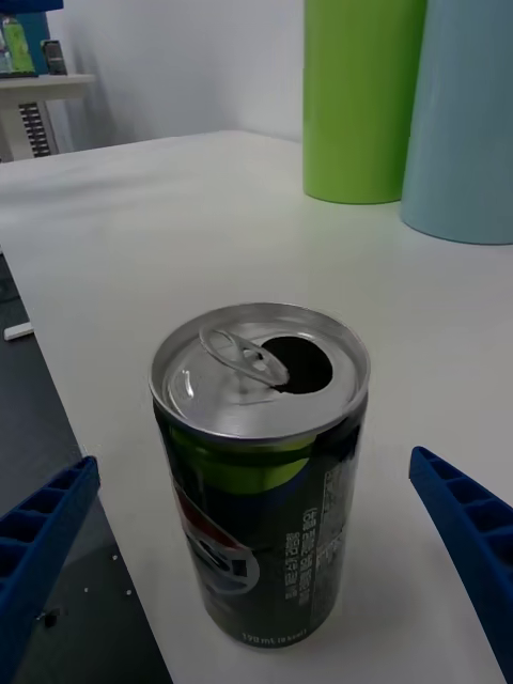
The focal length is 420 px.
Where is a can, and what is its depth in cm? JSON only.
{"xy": [261, 435], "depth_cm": 8.4}
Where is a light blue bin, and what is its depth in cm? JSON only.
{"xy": [460, 155], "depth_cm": 37.7}
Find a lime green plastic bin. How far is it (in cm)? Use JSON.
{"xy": [360, 75], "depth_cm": 44.2}
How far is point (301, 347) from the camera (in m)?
0.109
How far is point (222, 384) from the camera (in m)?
0.097
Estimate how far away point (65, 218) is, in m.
0.525
